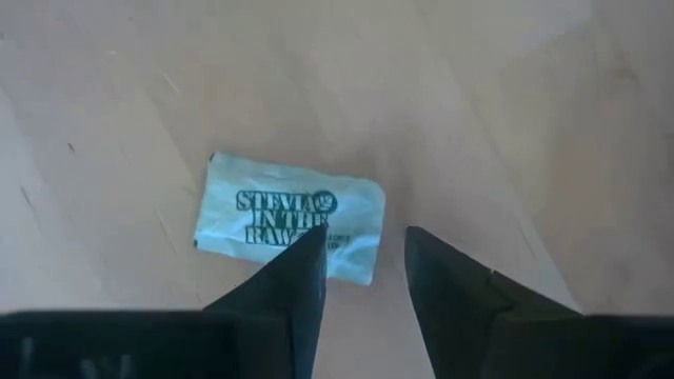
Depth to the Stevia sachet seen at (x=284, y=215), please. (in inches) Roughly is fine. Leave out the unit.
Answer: 4
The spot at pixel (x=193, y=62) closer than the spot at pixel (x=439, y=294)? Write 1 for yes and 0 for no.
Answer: 0
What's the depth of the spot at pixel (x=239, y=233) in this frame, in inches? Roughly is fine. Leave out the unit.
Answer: 5
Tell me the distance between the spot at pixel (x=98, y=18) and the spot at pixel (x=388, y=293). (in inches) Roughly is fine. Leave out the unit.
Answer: 5
